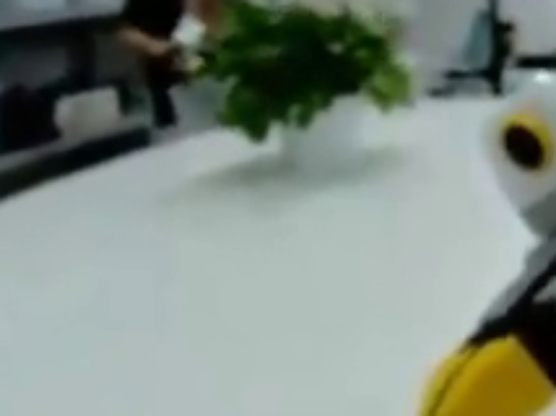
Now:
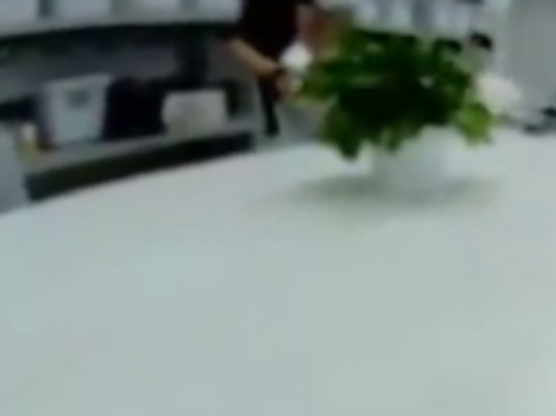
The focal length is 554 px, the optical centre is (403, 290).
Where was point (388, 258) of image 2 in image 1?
[318, 244]
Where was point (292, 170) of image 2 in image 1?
[199, 158]
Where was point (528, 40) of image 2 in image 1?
[422, 5]
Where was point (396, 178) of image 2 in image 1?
[309, 155]
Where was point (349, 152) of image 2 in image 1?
[257, 133]
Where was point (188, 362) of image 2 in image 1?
[113, 400]
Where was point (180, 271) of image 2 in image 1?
[89, 288]
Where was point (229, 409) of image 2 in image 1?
out of view
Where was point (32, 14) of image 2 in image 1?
out of view
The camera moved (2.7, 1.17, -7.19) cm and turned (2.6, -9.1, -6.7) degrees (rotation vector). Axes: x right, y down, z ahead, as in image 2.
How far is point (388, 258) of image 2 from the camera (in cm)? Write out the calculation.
In image 1: (318, 244)
Lens distortion: small
Corrected for the turn = (318, 244) rotated by (-2.6, 9.1, 6.7) degrees = (411, 265)
Parallax in x = 411 − 388 = 23 px
Pixels from centre = 411 − 403 = 8 px
Depth = (focal length × move right − pixels from centre × move ahead) ÷ parallax = (554 × 2.7 − 8 × (-7.19)) ÷ 23 = (1495.8 − (-57.52)) ÷ 23 = 1553.32 ÷ 23 = 67.5 cm
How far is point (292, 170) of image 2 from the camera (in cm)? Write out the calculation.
In image 1: (199, 158)
Lens distortion: too large to triangulate
Depth by eye ≈ 120.3 cm
